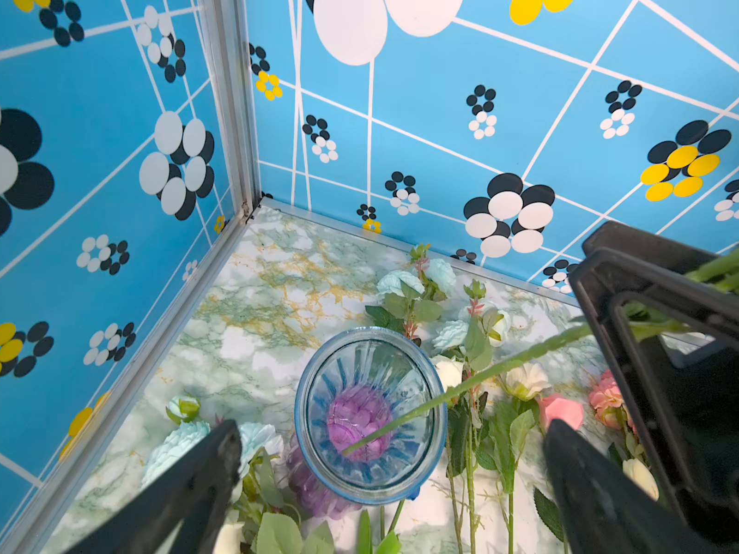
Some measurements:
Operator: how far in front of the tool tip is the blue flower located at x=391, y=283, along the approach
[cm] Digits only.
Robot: 34.9
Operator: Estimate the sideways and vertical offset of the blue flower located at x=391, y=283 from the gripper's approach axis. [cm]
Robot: right by 0.9, then down by 15.7
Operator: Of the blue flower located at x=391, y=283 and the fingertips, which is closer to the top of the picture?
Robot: the blue flower located at x=391, y=283
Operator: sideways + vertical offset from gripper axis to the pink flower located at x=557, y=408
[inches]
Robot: right by 9.3, then down by 10.9
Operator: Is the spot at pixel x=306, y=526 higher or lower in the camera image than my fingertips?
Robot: lower
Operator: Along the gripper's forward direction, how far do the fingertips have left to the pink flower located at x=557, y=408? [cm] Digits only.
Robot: 23.3
